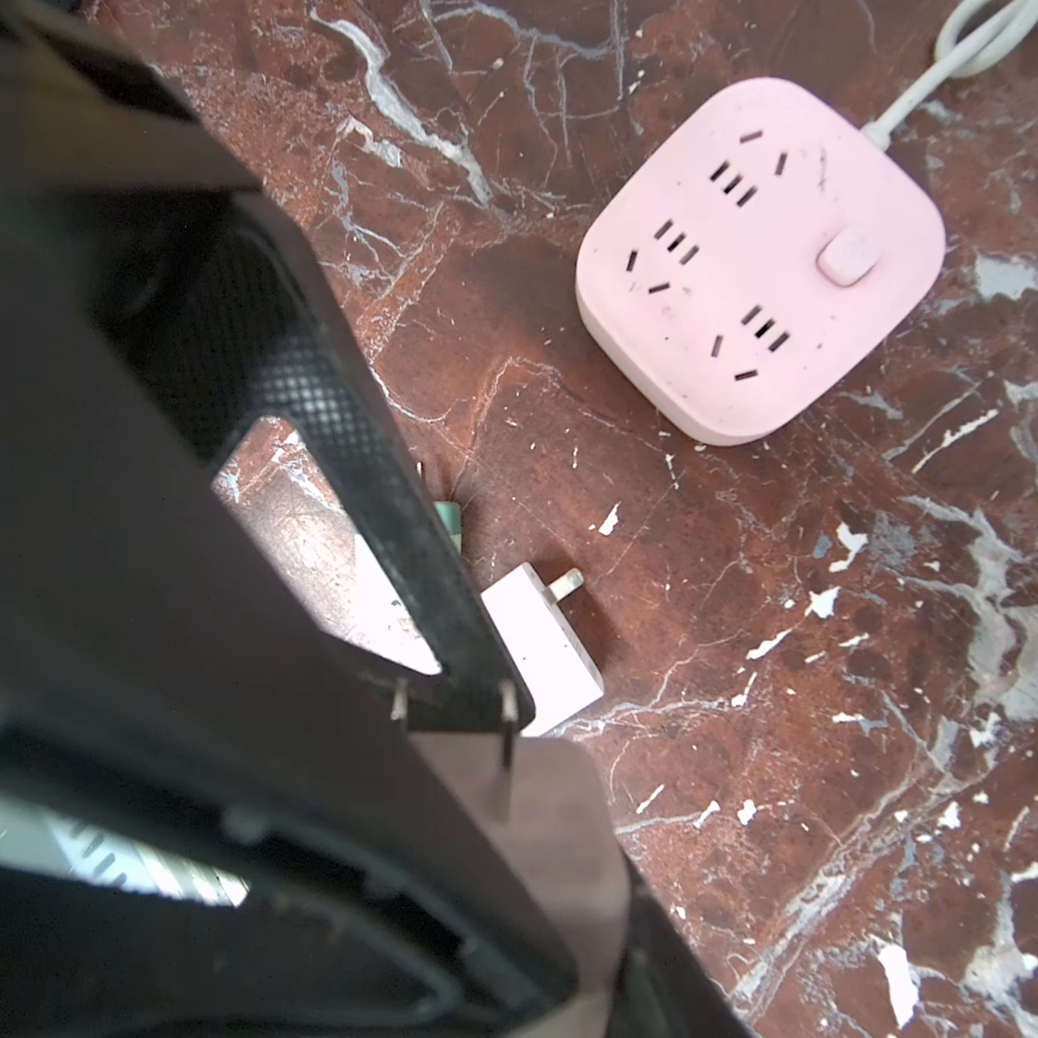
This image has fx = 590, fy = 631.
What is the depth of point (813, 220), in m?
0.20
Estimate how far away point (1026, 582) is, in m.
0.21
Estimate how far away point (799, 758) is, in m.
0.23
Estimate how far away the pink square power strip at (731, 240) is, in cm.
19.9
